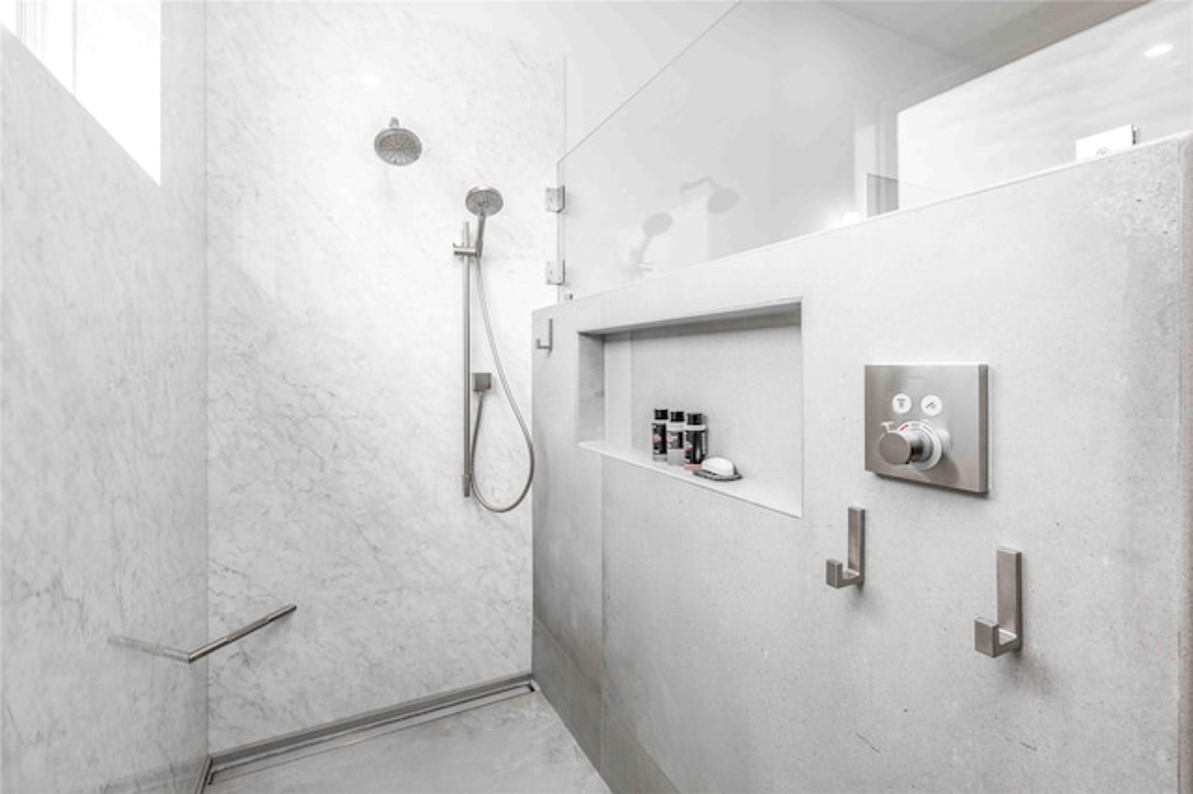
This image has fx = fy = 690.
Question: what length is the chrome wall hook at pixel 1007,610
Answer: about 11.5 cm

Question: I need to know which is nearer the camera, the shower hose at pixel 481,412 or the chrome wall hook at pixel 1007,610.
Answer: the chrome wall hook

Question: How much is the width of the wall-mounted valve escutcheon at pixel 927,424?
Answer: about 17.2 cm

Question: distance from camera to the wall-mounted valve escutcheon at pixel 927,424?
Answer: about 79.8 cm

